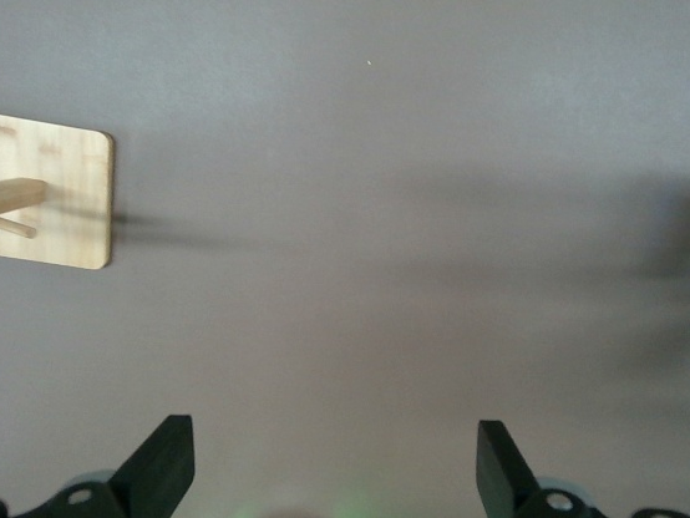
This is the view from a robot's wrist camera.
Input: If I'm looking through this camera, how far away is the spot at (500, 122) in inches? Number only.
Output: 21.8
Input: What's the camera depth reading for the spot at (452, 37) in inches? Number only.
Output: 20.8
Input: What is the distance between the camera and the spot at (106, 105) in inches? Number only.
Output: 21.4
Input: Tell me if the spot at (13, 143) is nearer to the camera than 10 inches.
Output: No.
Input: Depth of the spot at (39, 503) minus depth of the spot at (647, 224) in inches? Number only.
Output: 3.6
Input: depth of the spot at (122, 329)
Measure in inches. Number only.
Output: 24.2
